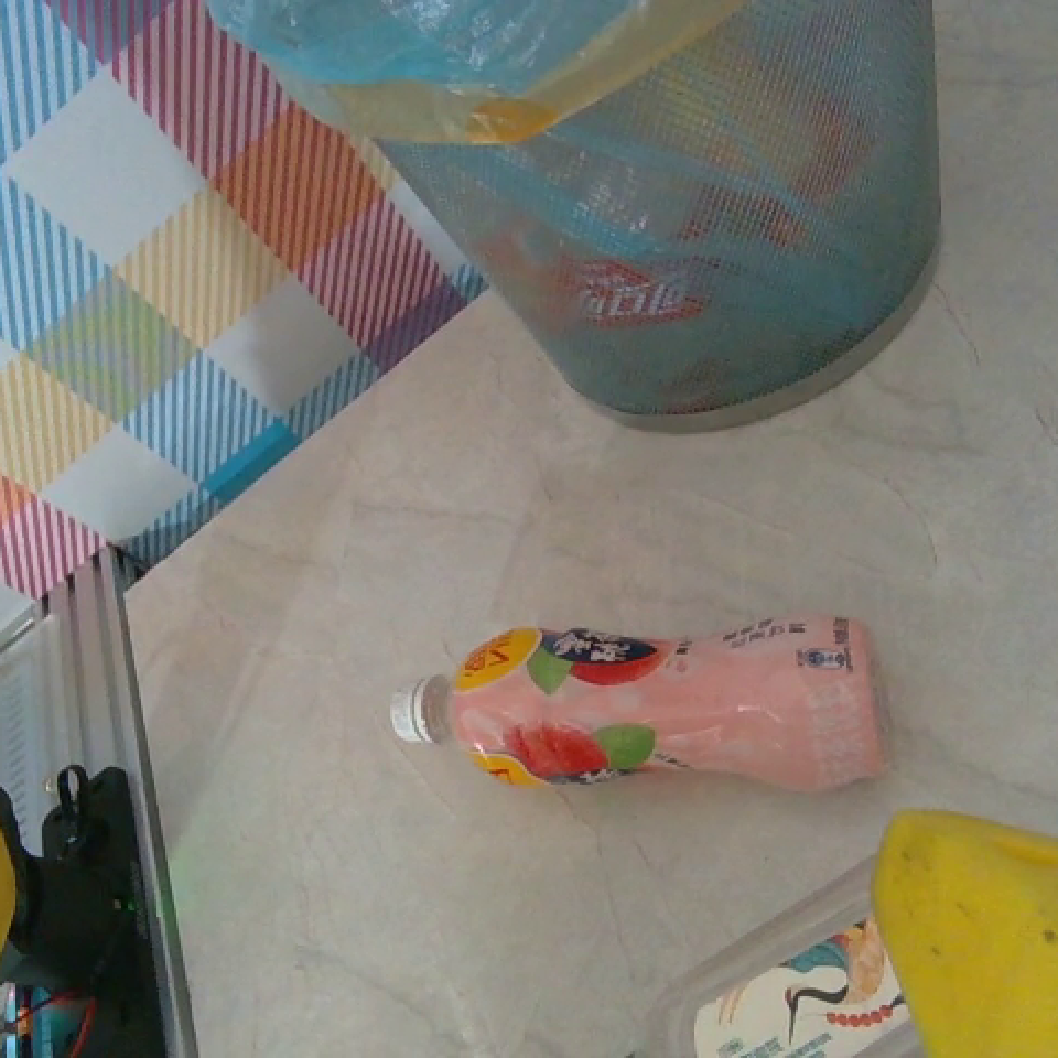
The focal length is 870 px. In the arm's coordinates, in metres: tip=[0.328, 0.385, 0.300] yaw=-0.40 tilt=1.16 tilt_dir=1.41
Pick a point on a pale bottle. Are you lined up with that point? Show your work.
Pale bottle: at (803, 995)
Going straight down, the gripper lands: below the picture
Gap right in the picture ≈ 0.000 m
Gap up in the picture ≈ 0.014 m
Picture right, in the arm's axes = (cos(yaw), sin(yaw)) = (cos(-0.40), sin(-0.40)) = (0.921, -0.389)
Picture up, in the arm's axes = (-sin(yaw), cos(yaw)) = (0.389, 0.921)
Move = gap right × picture right + gap up × picture up = 0.000 × (0.921, -0.389) + 0.014 × (0.389, 0.921) = (0.005, 0.013) m
Target = tip + move = (0.328, 0.385) + (0.005, 0.013) = (0.333, 0.398) m
Length of the move = √(0.005² + 0.013²) = 0.014 m
Lined up (within 0.02 m)? 0.014 < 0.02, so yes
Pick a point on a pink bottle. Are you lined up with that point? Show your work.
Pink bottle: at (660, 706)
Going straight down, the gripper lands: below the picture
Gap right in the picture ≈ -0.028 m
Gap up in the picture ≈ 0.115 m
Picture right, in the arm's axes = (cos(yaw), sin(yaw)) = (cos(-0.40), sin(-0.40)) = (0.921, -0.389)
Picture up, in the arm's axes = (-sin(yaw), cos(yaw)) = (0.389, 0.921)
Move = gap right × picture right + gap up × picture up = -0.028 × (0.921, -0.389) + 0.115 × (0.389, 0.921) = (0.019, 0.117) m
Target = tip + move = (0.328, 0.385) + (0.019, 0.117) = (0.347, 0.502) m
Length of the move = √(0.019² + 0.117²) = 0.119 m
Lined up (within 0.02 m)? 0.119 ≥ 0.02, so no
